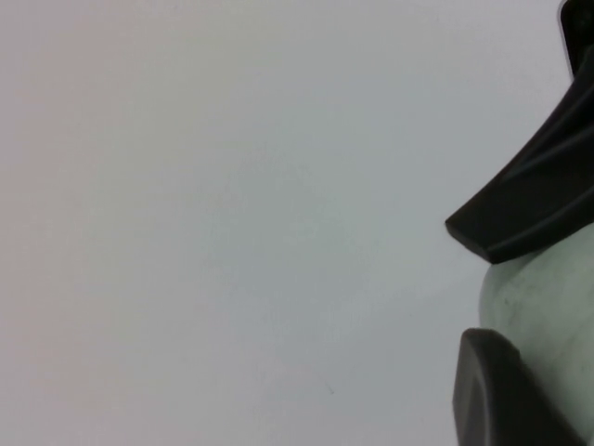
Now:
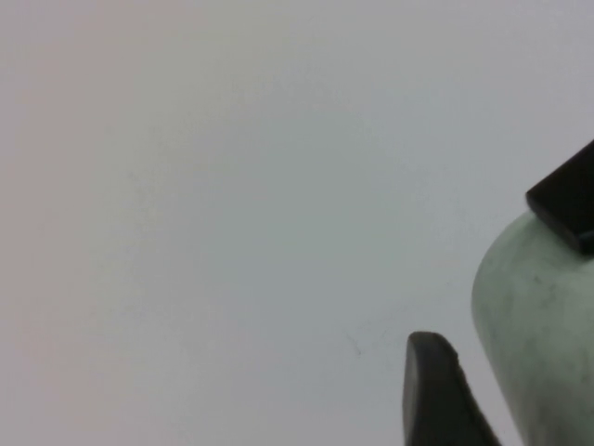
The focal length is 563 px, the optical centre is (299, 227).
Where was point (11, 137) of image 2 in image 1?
out of view
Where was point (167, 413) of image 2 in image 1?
out of view
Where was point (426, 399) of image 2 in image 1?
on the gripper
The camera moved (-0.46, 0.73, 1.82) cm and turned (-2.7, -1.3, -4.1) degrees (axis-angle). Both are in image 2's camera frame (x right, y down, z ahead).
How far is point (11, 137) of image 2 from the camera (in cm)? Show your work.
Match in image 1: out of view, so can't triangulate
Depth: about 45.9 cm
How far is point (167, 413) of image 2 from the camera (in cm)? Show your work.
Match in image 1: out of view, so can't triangulate
Depth: about 50.6 cm
